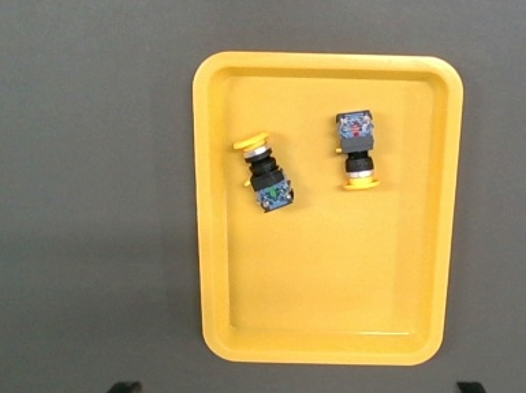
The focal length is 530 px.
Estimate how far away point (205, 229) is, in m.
0.559
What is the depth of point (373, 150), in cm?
55.9
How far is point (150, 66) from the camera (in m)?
0.542
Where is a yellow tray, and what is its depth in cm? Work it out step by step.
Pixel: (334, 277)
Edges: (320, 362), (329, 55)
Size in the image = √((329 − 320)² + (362 − 55)²) = 307 px
Actual size ≈ 33.3 cm
Depth = focal length × actual size / size in the image = 530 × 33.3 / 307 = 57.5 cm
